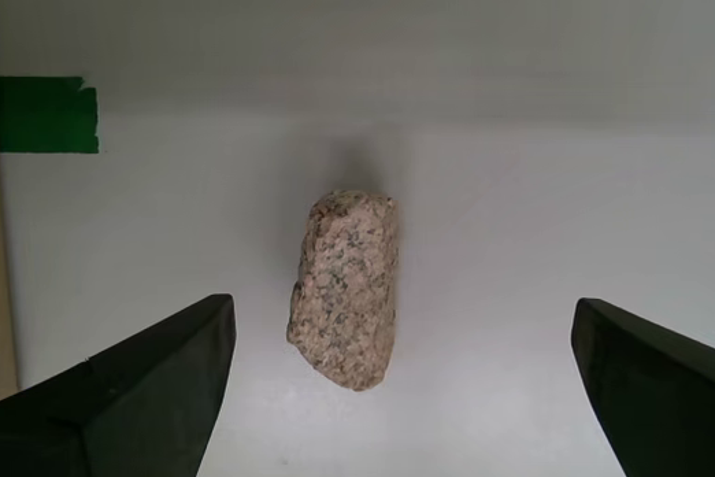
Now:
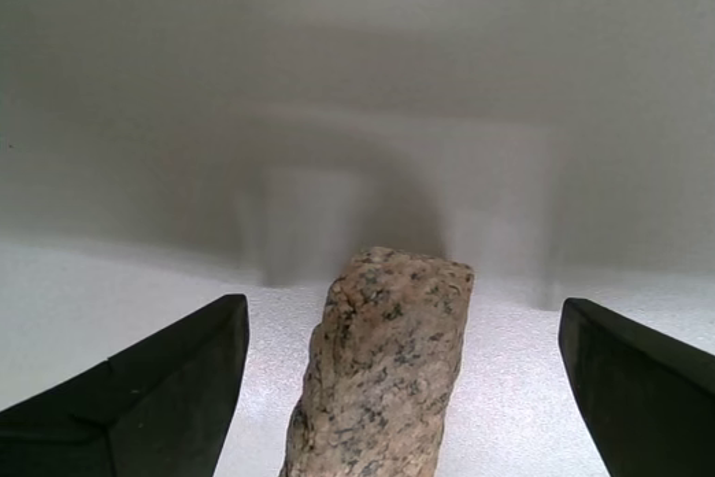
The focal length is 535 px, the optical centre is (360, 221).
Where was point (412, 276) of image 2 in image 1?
[355, 197]
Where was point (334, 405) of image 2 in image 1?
[314, 269]
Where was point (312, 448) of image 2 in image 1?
[304, 297]
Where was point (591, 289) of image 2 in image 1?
[483, 216]
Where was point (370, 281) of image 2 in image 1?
[331, 201]
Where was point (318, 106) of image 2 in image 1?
[300, 111]
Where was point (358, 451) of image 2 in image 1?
[331, 304]
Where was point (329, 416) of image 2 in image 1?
[312, 276]
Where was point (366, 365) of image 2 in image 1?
[330, 245]
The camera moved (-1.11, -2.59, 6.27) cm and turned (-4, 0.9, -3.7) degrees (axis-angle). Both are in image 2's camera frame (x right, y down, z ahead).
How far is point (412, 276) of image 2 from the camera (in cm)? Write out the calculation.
Same point in image 1: (355, 197)
Lens distortion: small
With the camera's turn undone = (355, 197) rotated by (4, -0.9, 3.7) degrees = (349, 159)
Parallax in y = 159 − 276 = -117 px
Pixels from centre = 159 − 221 = -62 px
Depth = (focal length × move down − pixels from centre × move ahead) / parallax = (535 × (-2.59) − (-62) × 6.27) / (-117) = (-1385.65 − (-388.74)) / (-117) = -996.91 / (-117) = 8.5 cm
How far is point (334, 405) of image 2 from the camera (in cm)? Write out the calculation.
Same point in image 1: (314, 269)
Lens distortion: small
With the camera's turn undone = (314, 269) rotated by (4, -0.9, 3.7) degrees = (304, 228)
Parallax in y = 228 − 405 = -177 px
Pixels from centre = 228 − 221 = 7 px
Depth = (focal length × move down − pixels from centre × move ahead) / parallax = (535 × (-2.59) − 7 × 6.27) / (-177) = (-1385.65 − 43.89) / (-177) = -1429.54 / (-177) = 8.1 cm
